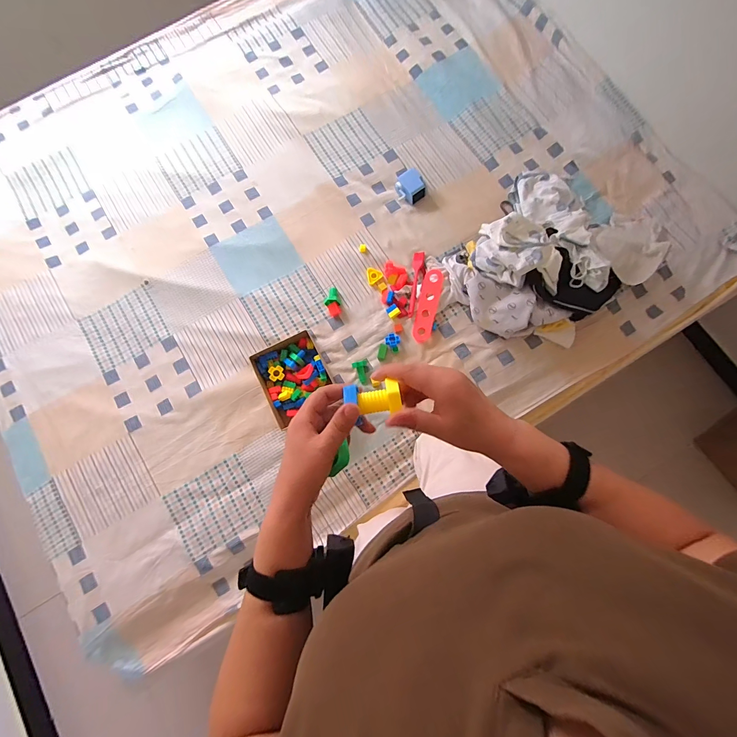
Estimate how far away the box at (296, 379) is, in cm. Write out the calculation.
Edge pixels: (251, 355), (286, 428)
Physical size across the view ≈ 21.5 cm
Size in the image = √((286 − 251)² + (428 − 355)²) = 81 px
Focal length ≈ 340 px
Distance = focal length × physical size ÷ size in the image = 340 × 21.5 ÷ 81 = 90.2 cm
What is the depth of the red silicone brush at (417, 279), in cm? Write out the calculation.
Edge pixels: (418, 251), (412, 315)
Physical size across the view ≈ 18.2 cm
Size in the image = √((418 − 412)² + (315 − 251)²) = 64 px
Distance = focal length × physical size ÷ size in the image = 340 × 18.2 ÷ 64 = 96.7 cm
